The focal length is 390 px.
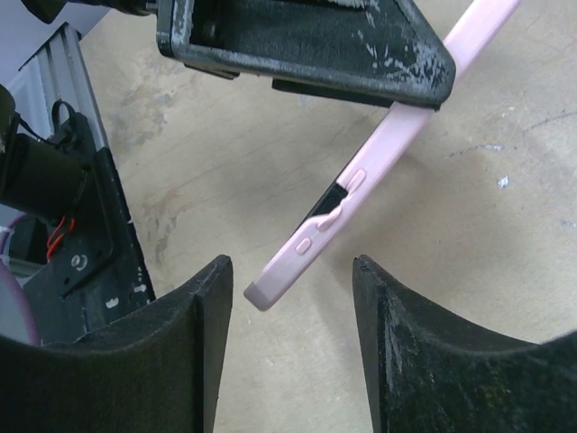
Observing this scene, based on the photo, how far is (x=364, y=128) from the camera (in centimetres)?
25.8

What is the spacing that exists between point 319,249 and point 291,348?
0.382ft

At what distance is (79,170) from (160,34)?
0.290 meters

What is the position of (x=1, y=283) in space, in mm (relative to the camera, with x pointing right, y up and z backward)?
(-282, -66, -386)

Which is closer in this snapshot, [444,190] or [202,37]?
[202,37]

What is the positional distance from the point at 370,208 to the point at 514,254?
0.081 meters

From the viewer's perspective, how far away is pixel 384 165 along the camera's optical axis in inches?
5.04

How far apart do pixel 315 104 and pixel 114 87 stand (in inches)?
10.17

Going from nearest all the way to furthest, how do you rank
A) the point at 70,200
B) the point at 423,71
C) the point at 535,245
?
the point at 423,71 < the point at 535,245 < the point at 70,200

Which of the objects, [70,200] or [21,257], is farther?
[21,257]

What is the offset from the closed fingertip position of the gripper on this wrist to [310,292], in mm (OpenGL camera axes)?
(12, -28, -87)

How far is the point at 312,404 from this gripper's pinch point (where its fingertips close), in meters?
0.107

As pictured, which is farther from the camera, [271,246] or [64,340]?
[64,340]

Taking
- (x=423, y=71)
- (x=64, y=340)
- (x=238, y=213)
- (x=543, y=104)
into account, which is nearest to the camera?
(x=423, y=71)

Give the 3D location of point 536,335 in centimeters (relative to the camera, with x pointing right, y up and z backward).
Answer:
(11.4, -5.4, -17.5)

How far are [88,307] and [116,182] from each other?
0.114 meters

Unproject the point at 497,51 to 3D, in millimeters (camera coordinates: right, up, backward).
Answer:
(125, 99, -232)

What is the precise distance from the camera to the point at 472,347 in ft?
0.202

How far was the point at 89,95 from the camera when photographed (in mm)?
444

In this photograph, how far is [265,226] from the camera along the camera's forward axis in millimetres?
269

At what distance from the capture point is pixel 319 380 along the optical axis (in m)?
0.215

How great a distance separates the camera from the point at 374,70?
0.118m

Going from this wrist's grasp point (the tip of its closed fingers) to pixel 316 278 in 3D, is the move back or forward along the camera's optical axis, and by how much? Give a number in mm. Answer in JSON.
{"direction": "forward", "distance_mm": 88}

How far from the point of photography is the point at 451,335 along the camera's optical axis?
0.242 ft

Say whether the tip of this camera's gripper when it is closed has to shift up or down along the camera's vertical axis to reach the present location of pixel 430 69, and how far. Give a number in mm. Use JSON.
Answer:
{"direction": "up", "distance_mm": 61}

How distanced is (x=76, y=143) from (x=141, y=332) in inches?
14.99

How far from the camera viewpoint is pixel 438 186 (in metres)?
0.221
